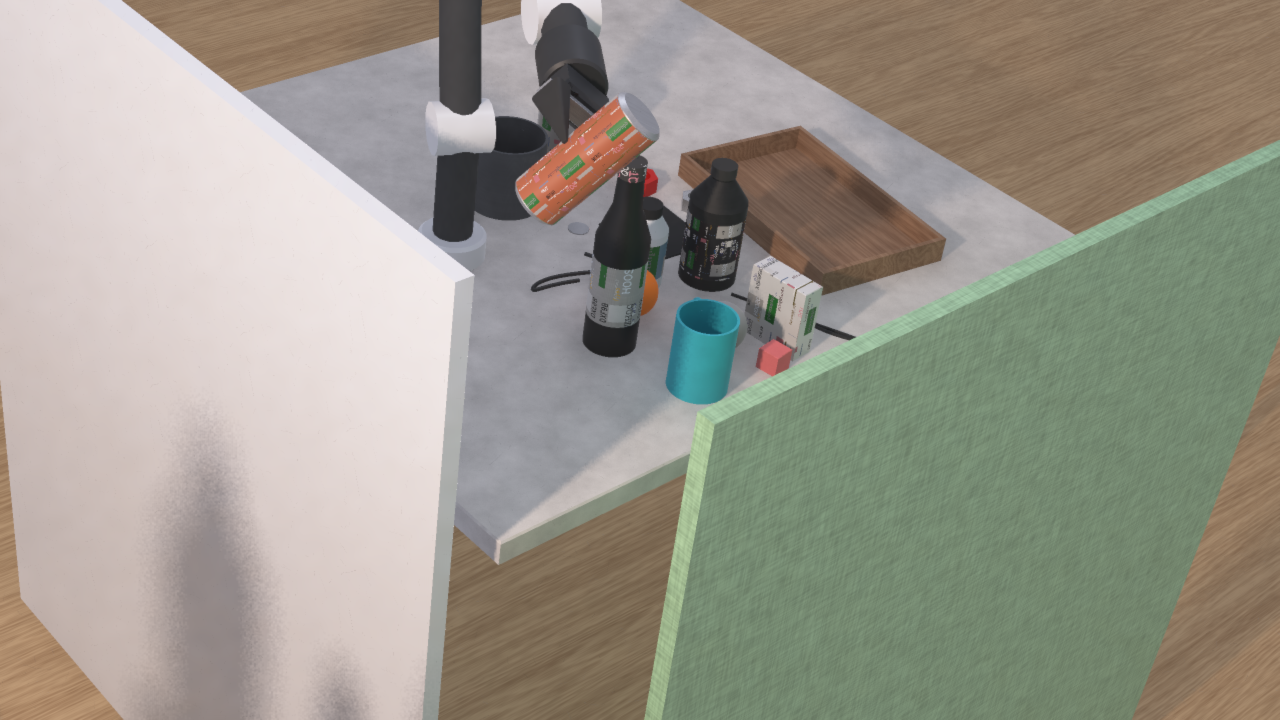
Assess if the tray at x=819, y=210 is at a larger distance from the camera than the spot at pixel x=640, y=385.
yes
Does the spot at pixel x=811, y=264 appear deeper in the image than the spot at pixel x=754, y=391?
yes
Let me check the distance from the tray at x=819, y=210 to the bottle at x=714, y=230.
around 0.26 m
Let me know the depth of the bottle at x=714, y=230.
around 2.19 m
How far is the spot at pixel x=213, y=340 from me, looking through this camera?
around 1.97 m
Estimate the camera's range to the spot at pixel x=639, y=313.
around 2.10 m
